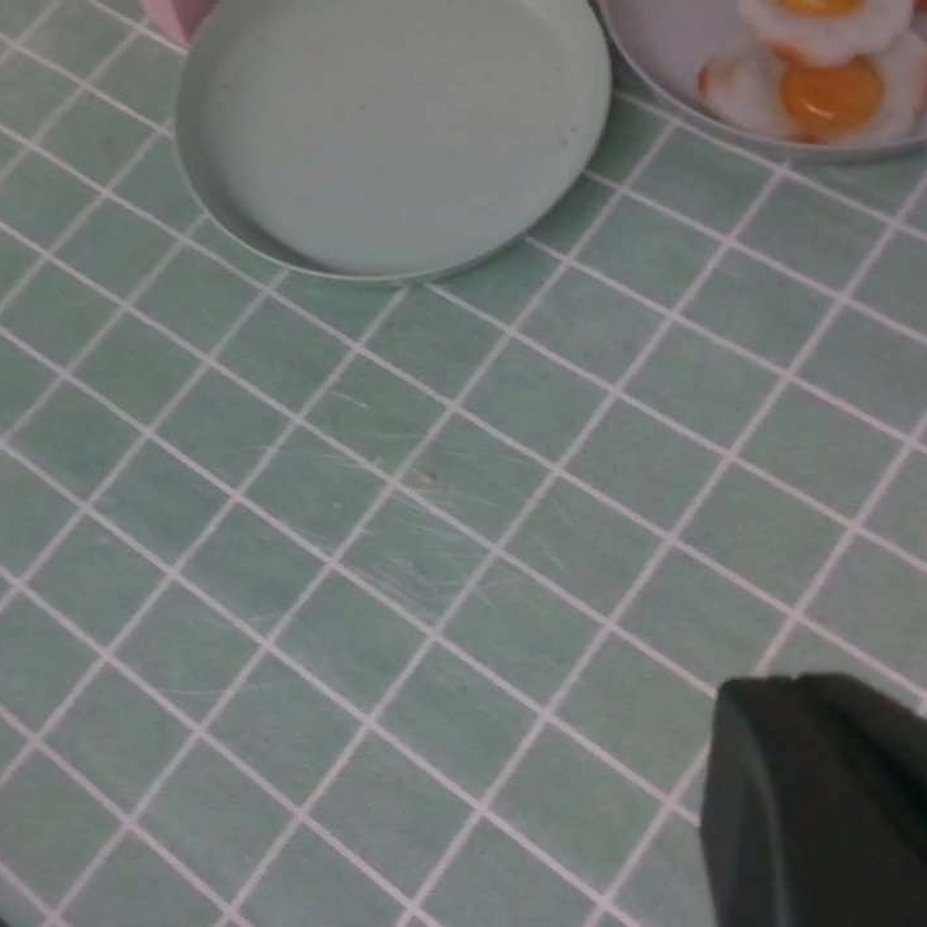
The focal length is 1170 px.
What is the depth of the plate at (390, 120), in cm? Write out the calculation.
True span ~ 18.1 cm
Opposite edges: (177, 141), (596, 141)
Span in the image = 596 - 177 = 419 px
Distance from the camera = focal length * true span / span in the image = 1170 * 18.1 / 419 = 50.5 cm
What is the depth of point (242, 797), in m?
0.419
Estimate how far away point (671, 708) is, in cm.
40.4
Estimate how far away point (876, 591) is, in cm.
40.7
